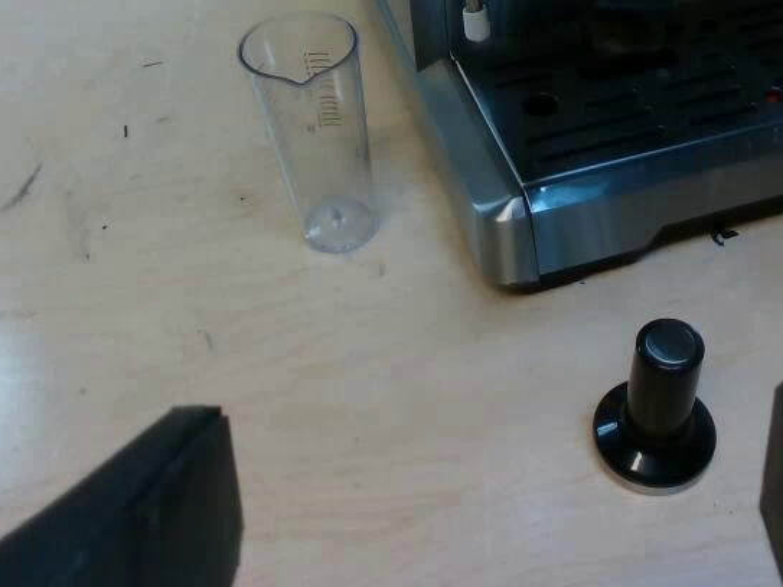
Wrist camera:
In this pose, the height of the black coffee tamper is 6.8 cm.
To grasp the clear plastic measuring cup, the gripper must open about 4.3 cm.
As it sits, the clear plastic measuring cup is 11.2 cm tall.
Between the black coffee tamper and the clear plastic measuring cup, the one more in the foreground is the black coffee tamper.
